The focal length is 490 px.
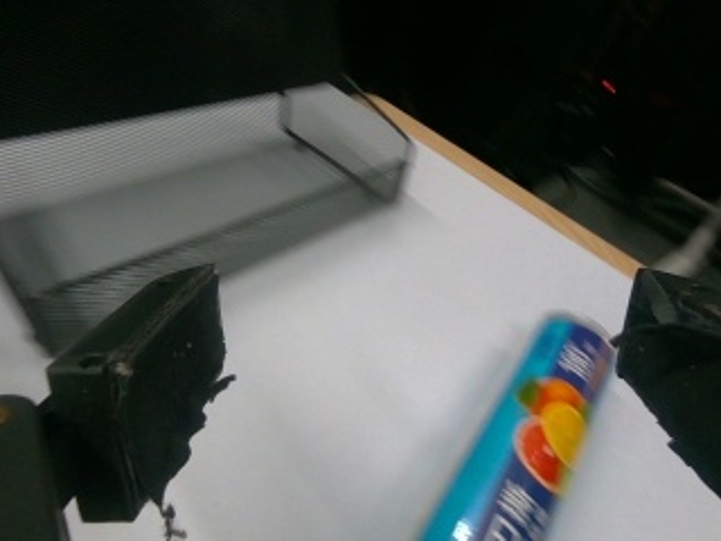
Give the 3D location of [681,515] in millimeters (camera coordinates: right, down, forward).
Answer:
(192, 146, 287)

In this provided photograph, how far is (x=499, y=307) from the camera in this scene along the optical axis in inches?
15.48

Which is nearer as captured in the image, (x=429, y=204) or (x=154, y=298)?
(x=154, y=298)

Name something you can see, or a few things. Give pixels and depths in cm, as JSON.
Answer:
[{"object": "roll", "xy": [526, 445], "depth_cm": 23.9}]

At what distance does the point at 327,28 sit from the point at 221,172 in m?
0.162

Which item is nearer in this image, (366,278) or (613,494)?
(613,494)

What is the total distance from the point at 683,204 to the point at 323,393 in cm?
204.8

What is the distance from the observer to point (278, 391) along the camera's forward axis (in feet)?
1.006

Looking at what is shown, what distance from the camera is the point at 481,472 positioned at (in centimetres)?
22.6

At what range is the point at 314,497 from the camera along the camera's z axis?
0.863 feet

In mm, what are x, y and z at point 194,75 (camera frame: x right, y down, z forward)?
(-136, -161, 405)

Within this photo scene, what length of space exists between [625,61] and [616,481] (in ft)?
6.550

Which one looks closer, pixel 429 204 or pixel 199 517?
pixel 199 517

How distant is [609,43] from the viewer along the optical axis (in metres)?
1.748

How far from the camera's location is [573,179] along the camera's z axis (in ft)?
6.781

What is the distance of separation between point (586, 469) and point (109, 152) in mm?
467

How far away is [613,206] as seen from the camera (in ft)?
6.399

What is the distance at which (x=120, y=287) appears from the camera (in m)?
0.293
